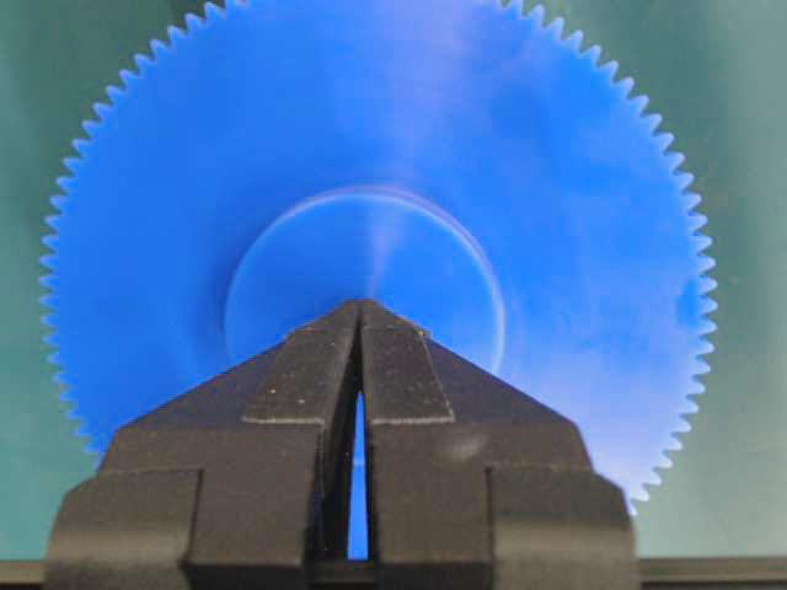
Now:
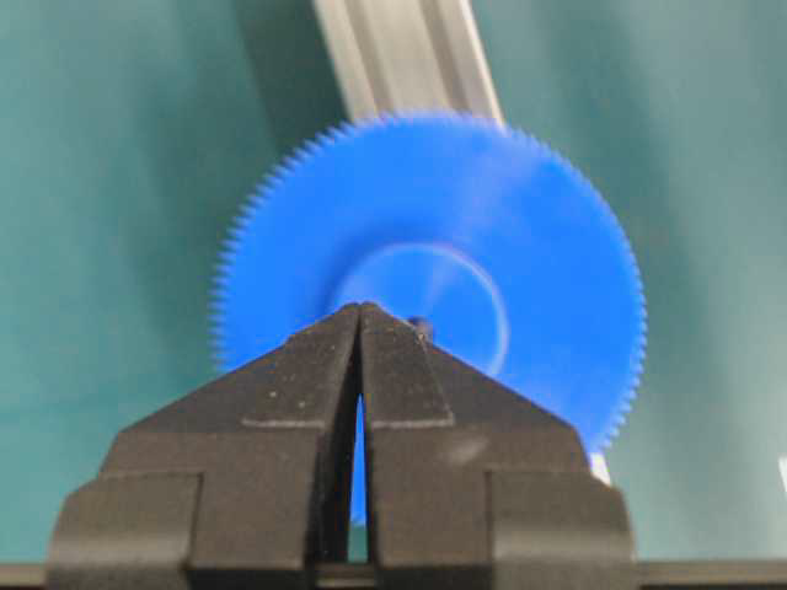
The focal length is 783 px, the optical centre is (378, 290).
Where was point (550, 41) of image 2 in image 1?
out of view
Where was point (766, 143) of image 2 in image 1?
out of view
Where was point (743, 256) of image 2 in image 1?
out of view
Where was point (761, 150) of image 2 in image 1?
out of view
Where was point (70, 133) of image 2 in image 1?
out of view
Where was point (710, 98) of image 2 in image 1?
[776, 52]
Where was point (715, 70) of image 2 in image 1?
out of view
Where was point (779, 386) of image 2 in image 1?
out of view
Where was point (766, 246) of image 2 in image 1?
out of view
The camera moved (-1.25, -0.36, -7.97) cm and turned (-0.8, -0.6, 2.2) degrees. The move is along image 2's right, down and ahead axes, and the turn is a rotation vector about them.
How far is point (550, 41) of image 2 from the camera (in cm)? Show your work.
Match in image 1: out of view, so can't triangulate
Estimated depth ≈ 32.1 cm
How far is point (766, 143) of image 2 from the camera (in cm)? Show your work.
Match in image 1: out of view, so can't triangulate
Estimated depth ≈ 31.2 cm
